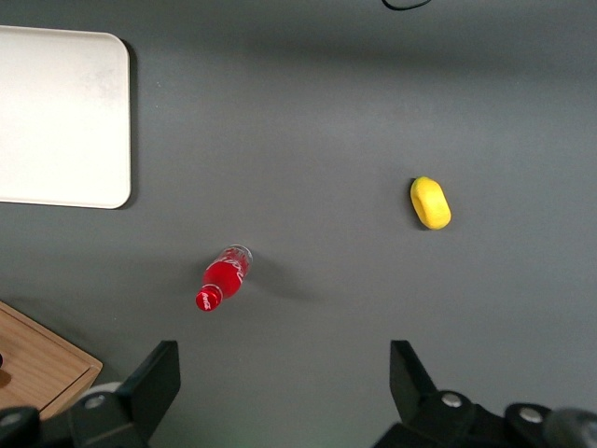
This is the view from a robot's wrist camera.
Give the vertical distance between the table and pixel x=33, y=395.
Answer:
Approximately 12.6 cm.
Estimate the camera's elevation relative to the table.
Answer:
Approximately 59.0 cm.
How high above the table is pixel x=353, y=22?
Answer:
Approximately 0.0 cm.
